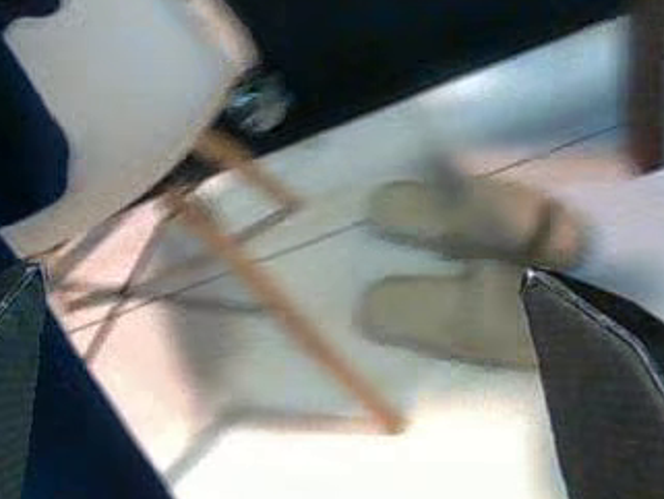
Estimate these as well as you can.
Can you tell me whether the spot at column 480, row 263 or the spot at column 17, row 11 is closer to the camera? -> spot at column 17, row 11
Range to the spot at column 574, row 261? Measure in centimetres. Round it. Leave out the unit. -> 96
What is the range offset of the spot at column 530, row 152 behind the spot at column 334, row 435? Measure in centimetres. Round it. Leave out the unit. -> 14
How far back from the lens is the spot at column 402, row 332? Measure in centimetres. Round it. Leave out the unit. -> 95
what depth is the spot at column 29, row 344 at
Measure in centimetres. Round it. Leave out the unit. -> 10
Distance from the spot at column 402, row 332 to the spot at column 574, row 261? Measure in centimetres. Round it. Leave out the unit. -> 20
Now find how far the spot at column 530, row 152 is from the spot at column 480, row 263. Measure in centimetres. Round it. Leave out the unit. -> 17
